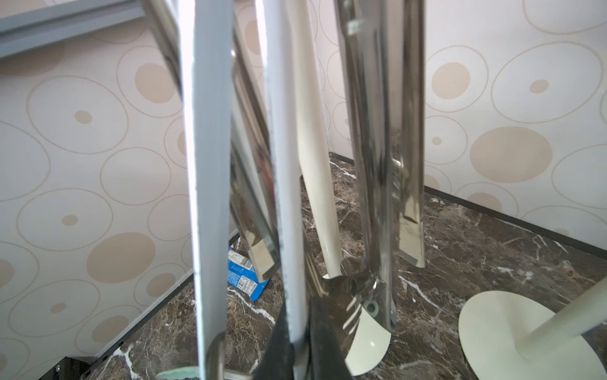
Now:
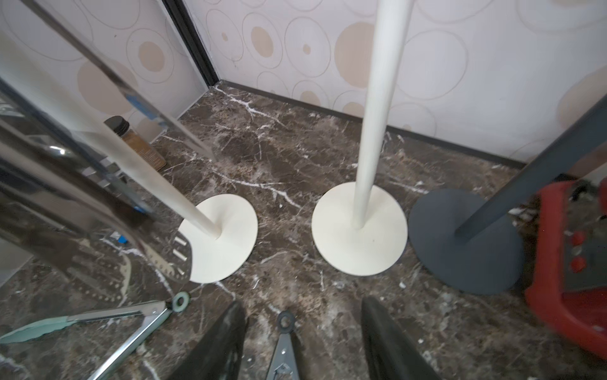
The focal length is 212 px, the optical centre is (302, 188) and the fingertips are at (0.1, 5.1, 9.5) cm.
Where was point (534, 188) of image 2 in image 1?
out of view
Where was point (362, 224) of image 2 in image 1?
[535, 357]
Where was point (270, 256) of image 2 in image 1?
[410, 362]
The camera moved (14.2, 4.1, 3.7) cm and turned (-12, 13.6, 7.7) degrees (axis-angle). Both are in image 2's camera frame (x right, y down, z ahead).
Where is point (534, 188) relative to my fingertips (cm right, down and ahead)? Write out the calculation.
Match in image 1: out of view, so can't triangulate
Estimated depth ~ 18.4 cm
Right of the camera = (x - centre x) * depth / focal length = (534 - 302) * 18.4 / 212 = 20.1 cm
Down from the camera = (y - centre y) * depth / focal length = (188 - 188) * 18.4 / 212 = 0.0 cm
Offset = (right, down, depth) - fingertips = (20.1, 0.0, 18.4) - (0.1, 5.1, 9.5) = (20.0, -5.1, 8.9) cm
Between the fingers? no
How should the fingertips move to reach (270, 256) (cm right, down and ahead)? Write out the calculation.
Match in image 1: (410, 362)
Lens distortion: small
With the camera's turn undone = (410, 362) rotated by (12, -13.6, -7.7) degrees = (359, 278)
Shift in x = 359 - 270 = 89 px
Pixels from centre = 359 - 302 = 57 px
Depth = (focal length * move right - pixels from centre * move ahead) / shift = (212 * 14.2 - 57 * 3.7) / 89 = (3010.4 - 210.9) / 89 = 2799.5 / 89 = 31.5 cm
Right of the camera ~ -4.7 cm
Down from the camera ~ 9.4 cm
Offset = (right, down, depth) - fingertips = (-4.7, 9.4, 31.5) - (0.1, 5.1, 9.5) = (-4.8, 4.3, 22.0) cm
Between the fingers? no
